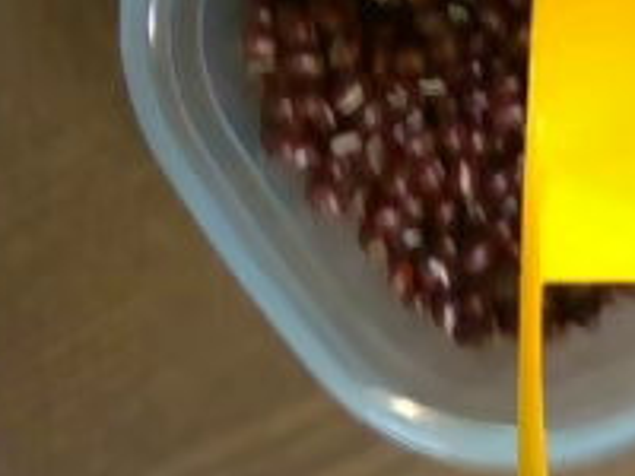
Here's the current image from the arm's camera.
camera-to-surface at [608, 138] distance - 10.7 centimetres
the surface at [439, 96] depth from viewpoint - 18.2 centimetres
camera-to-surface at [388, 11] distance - 18.0 centimetres
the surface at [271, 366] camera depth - 25.9 centimetres
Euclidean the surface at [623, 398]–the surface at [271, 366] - 11.1 centimetres
